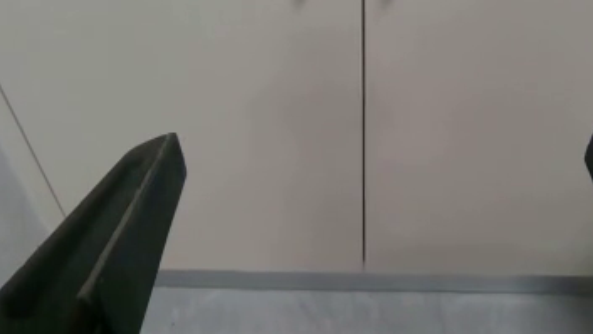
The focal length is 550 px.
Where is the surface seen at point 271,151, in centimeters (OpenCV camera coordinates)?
(-2.7, -1.7, 63.4)

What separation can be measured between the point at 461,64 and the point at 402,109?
79 mm

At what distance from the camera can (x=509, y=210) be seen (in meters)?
0.653

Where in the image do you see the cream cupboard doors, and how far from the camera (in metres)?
(535, 49), 0.512 metres

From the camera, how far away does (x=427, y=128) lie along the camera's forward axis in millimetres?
588

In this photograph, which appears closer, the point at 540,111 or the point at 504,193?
the point at 540,111

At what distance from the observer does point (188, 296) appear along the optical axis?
883 mm

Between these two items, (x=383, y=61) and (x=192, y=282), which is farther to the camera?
(x=192, y=282)

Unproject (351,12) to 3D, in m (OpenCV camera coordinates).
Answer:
(0.054, -0.145, 0.512)

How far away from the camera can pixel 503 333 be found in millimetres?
777

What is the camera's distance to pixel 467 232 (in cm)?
68.5

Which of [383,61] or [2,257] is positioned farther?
[2,257]

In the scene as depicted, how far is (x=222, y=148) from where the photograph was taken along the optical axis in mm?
637

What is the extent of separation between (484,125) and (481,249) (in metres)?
0.206

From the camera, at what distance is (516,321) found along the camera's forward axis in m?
0.787

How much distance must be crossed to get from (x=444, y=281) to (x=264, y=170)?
0.357m

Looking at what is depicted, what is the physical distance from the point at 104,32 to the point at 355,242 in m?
0.390

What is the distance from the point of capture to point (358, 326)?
0.812 meters
